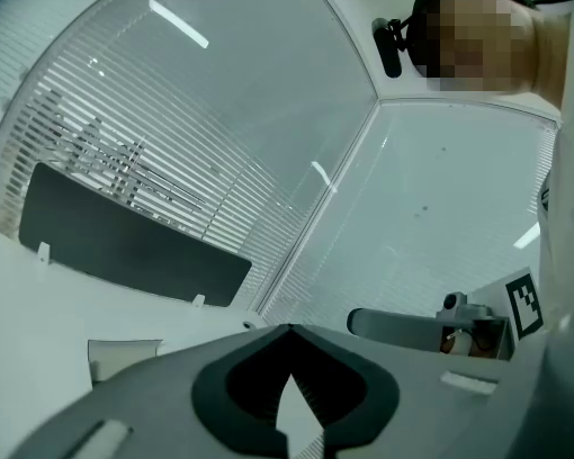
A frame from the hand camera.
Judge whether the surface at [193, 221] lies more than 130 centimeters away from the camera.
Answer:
No.
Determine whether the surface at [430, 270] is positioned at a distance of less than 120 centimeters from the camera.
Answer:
Yes.
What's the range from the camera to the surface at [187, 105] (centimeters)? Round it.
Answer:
42 centimeters.
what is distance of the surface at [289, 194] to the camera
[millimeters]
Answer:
772 millimeters.
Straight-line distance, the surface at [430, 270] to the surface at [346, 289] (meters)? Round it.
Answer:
0.33 meters.
